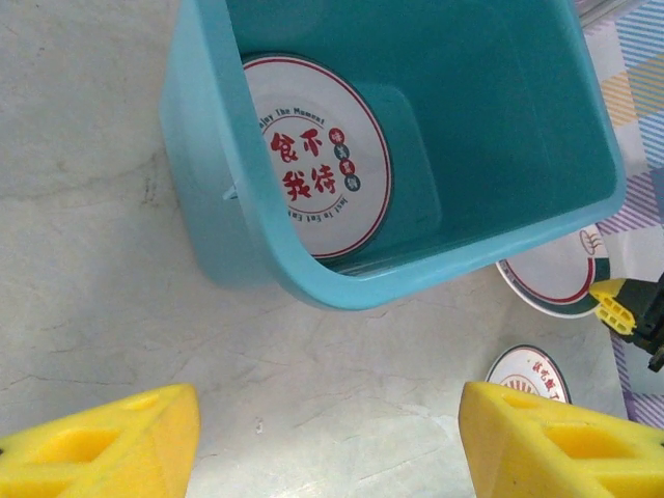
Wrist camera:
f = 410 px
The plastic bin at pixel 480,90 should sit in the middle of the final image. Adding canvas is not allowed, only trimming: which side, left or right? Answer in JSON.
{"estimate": "left"}
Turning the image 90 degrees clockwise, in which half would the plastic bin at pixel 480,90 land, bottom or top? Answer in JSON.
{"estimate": "bottom"}
